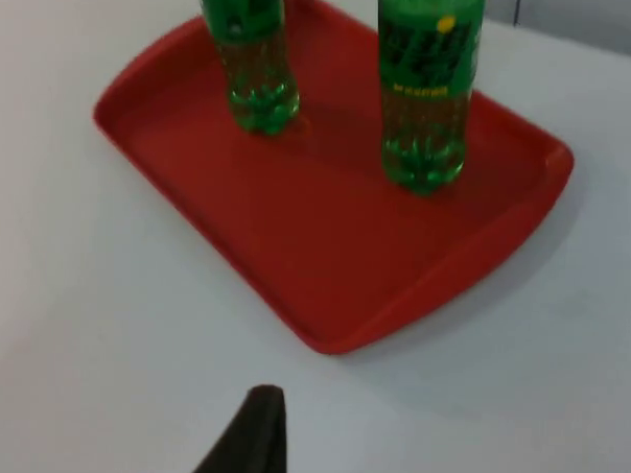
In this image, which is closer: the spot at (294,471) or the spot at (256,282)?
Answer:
the spot at (294,471)
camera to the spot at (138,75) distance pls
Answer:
23.3 inches
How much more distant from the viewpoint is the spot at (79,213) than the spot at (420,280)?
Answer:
3.6 inches
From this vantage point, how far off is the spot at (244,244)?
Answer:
19.2 inches
